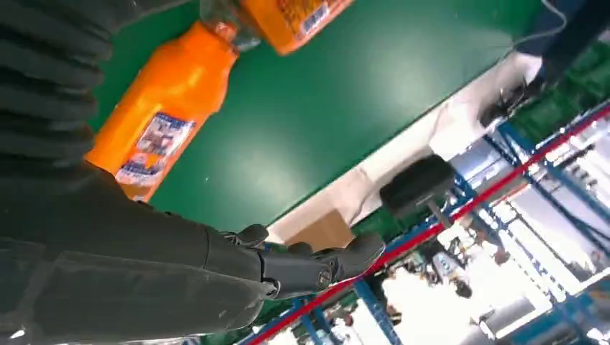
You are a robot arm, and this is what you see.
Q: Point [581, 50] vs point [128, 154]: is the first one nearer the camera? (Y/N)
A: N
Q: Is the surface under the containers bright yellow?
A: No, the surface is green.
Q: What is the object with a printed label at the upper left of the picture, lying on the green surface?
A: An orange bottle
Q: Between point [513, 95] and point [137, 138], what's the distance in cm? No need to be exact. Reply in plain English.
A: Best guess: 98 cm.
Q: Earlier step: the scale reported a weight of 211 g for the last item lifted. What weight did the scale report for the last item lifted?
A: The scale reported 211 g.
Q: Who is nearer to the camera, point [161, 118] or point [513, 95]? Reply in plain English.
A: Point [161, 118] is nearer.
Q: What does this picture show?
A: A black robot arm and hand reach over a green surface with orange containers on it, in a cluttered indoor space with blue and red framework in the background.
